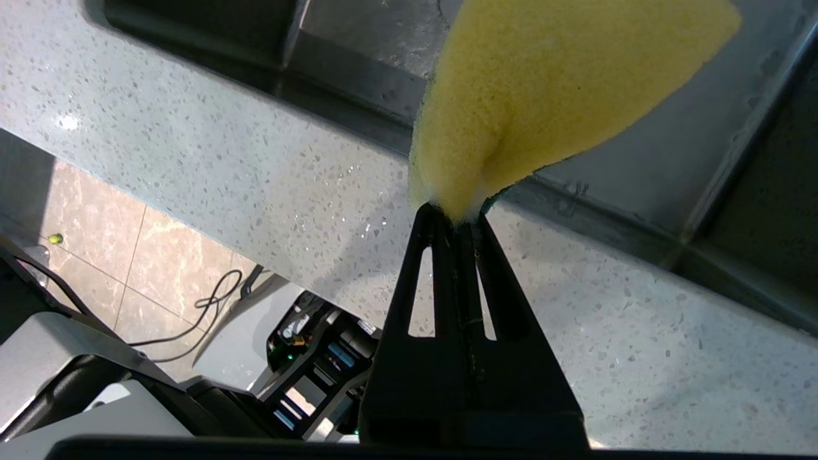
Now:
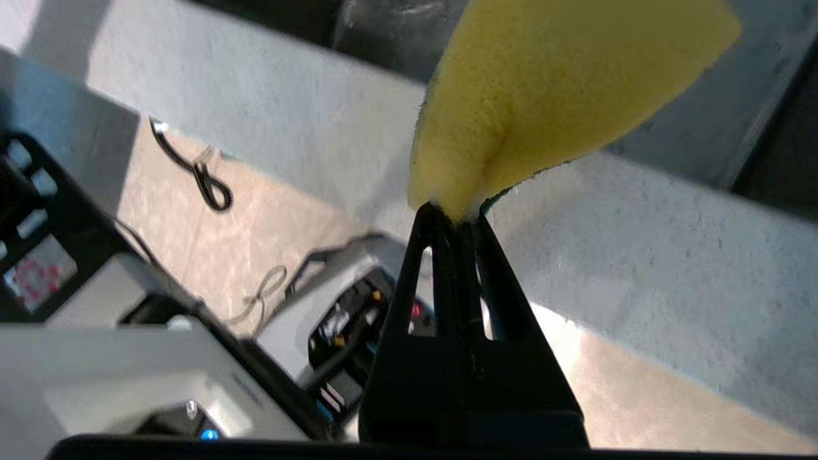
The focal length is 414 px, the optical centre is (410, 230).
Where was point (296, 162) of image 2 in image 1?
[244, 228]
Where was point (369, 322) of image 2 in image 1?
[329, 324]
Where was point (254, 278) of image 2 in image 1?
[207, 274]
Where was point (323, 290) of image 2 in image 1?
[281, 291]
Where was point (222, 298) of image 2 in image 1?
[172, 295]
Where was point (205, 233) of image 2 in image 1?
[150, 225]
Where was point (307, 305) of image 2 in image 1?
[264, 307]
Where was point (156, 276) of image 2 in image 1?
[85, 329]
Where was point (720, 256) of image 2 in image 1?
[697, 358]
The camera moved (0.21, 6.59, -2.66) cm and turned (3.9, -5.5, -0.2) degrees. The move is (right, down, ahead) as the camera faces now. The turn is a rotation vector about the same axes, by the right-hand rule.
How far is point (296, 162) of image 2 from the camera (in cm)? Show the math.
Same point in image 1: (244, 228)
Lens distortion: small
Corrected for the turn = (244, 228) rotated by (-3.9, 5.5, 0.2) degrees = (288, 255)
Disparity in y = 255 - 162 = 93 px
Pixels from centre = 255 - 230 = 25 px
Depth = (focal length × move down - pixels from centre × move ahead) / disparity = (414 × 6.59 - 25 × (-2.66)) / 93 = (2728.26 - (-66.5)) / 93 = 2794.76 / 93 = 30.1 cm
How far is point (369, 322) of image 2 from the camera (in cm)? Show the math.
Same point in image 1: (329, 324)
Lens distortion: small
Corrected for the turn = (329, 324) rotated by (-3.9, 5.5, 0.2) degrees = (368, 352)
Disparity in y = 352 - 322 = 30 px
Pixels from centre = 352 - 230 = 122 px
Depth = (focal length × move down - pixels from centre × move ahead) / disparity = (414 × 6.59 - 122 × (-2.66)) / 30 = (2728.26 - (-324.52)) / 30 = 3052.78 / 30 = 101.8 cm
